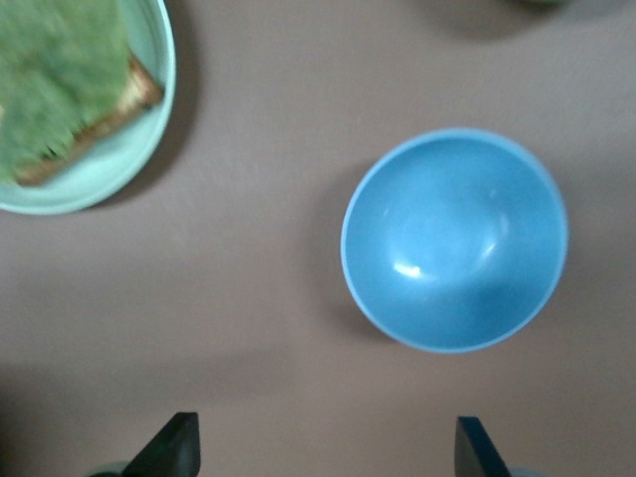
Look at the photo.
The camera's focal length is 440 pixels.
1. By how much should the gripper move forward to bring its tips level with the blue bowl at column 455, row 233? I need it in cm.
15.5 cm
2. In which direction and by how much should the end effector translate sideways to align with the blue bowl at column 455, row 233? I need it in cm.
Right: 8.2 cm
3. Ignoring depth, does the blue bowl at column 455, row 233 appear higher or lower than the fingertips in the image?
Higher
